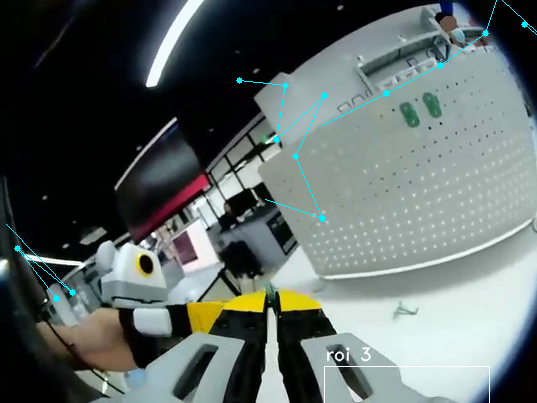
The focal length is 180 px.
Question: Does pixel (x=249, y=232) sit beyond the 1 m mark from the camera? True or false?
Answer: true

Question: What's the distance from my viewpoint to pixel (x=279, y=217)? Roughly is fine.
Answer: 2.6 m

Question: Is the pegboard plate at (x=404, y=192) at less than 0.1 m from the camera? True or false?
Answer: false

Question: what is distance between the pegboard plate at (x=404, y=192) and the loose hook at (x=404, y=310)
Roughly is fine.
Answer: 0.2 m

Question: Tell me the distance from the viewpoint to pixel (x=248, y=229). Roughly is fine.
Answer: 2.6 m

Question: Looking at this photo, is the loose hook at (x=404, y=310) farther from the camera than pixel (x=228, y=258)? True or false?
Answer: false

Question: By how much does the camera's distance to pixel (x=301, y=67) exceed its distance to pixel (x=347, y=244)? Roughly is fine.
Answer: 1.8 m

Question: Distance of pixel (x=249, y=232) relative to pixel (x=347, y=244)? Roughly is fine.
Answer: 2.3 m

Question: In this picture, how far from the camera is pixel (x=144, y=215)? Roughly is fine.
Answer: 0.7 m

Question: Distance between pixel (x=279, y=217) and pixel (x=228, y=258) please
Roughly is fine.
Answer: 1.1 m

